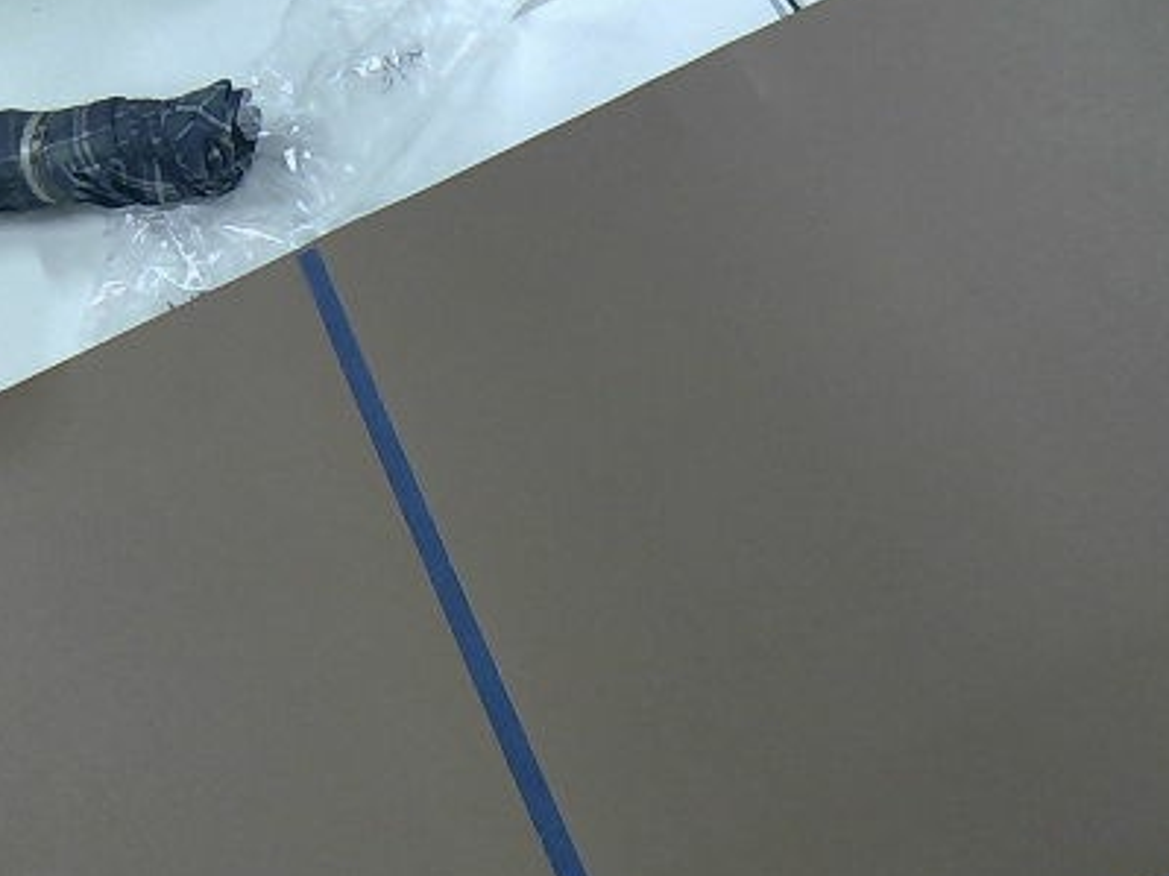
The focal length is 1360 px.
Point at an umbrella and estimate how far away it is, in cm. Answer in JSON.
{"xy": [112, 150], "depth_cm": 70.8}
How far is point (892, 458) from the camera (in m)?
0.512
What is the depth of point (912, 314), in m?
0.536
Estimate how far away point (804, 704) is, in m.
0.479
